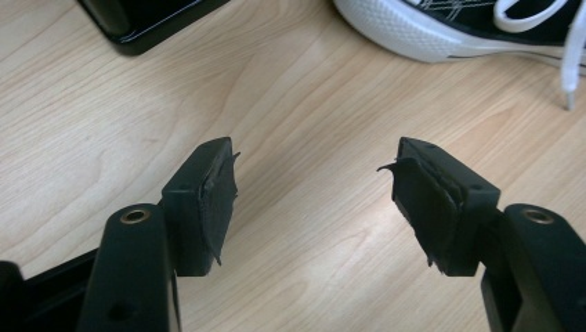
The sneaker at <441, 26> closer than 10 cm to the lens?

no

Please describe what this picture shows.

Two gripper fingers with ragged pads are held open over a wood-grain surface, with part of a sneaker at the top right and the corner of a shiny object at the top left.

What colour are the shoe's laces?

White

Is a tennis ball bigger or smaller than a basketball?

A tennis ball is smaller than a basketball.

